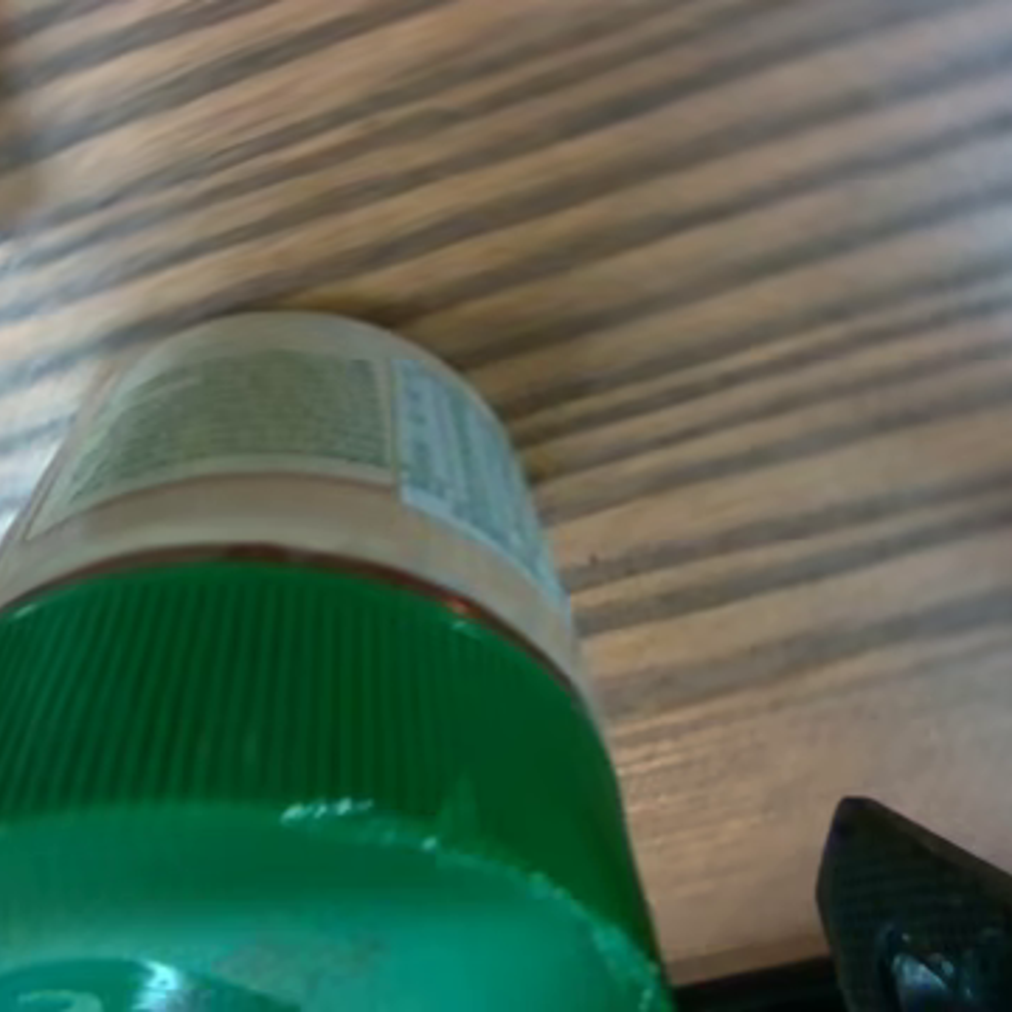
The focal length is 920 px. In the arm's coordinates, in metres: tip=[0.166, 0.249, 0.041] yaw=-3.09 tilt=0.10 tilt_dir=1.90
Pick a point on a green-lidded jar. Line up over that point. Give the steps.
Green-lidded jar: pixel (237, 796)
Going straight down, the gripper lands at: (374, 550)
Gap right in the picture ≈ -0.009 m
Gap up in the picture ≈ 0.035 m, ignoring height (the point only appears below the landing spot because of the viewpoint)
Picture right, in the arm's axes = (cos(yaw), sin(yaw)) = (cos(-3.09), sin(-3.09)) = (-0.999, -0.052)
Picture up, in the arm's axes = (-sin(yaw), cos(yaw)) = (0.052, -0.999)
Move = gap right · picture right + gap up · picture up = -0.009 · (-0.999, -0.052) + 0.035 · (0.052, -0.999) = (0.011, -0.034) m
Target = tip + move = (0.166, 0.249) + (0.011, -0.034) = (0.177, 0.215) m
Distance to move = √(0.011² + (-0.034)²) = 0.036 m
Lined up before the move (within 0.02 m)? 0.036 ≥ 0.02, so no
